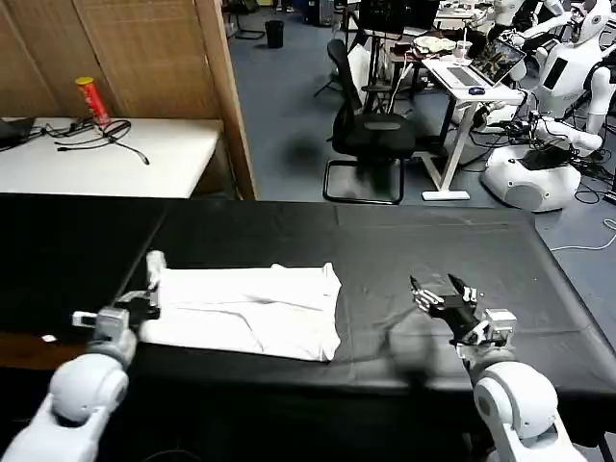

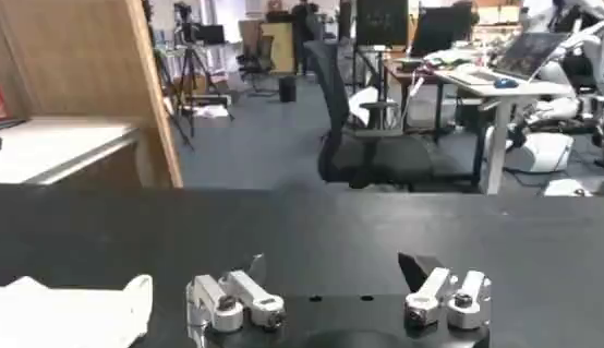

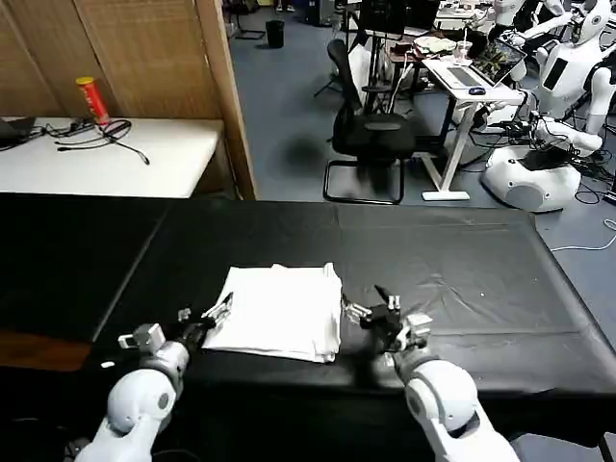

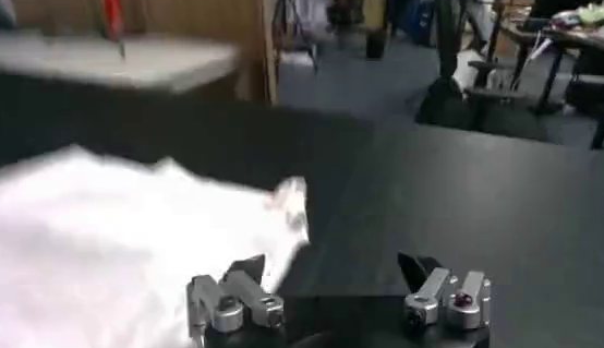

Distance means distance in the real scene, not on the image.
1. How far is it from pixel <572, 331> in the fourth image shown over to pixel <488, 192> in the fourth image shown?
7.0 in or so.
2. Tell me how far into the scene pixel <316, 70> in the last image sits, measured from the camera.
Around 172.8 in.
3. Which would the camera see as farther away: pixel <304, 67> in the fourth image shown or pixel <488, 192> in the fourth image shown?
Pixel <304, 67> in the fourth image shown lies farther out.
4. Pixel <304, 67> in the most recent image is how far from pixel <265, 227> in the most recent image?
It comes to 175.5 in.
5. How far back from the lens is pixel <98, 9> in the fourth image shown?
I'd estimate 69.3 in.
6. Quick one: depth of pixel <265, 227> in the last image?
Its depth is about 12.1 in.
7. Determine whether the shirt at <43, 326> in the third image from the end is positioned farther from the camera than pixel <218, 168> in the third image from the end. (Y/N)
N
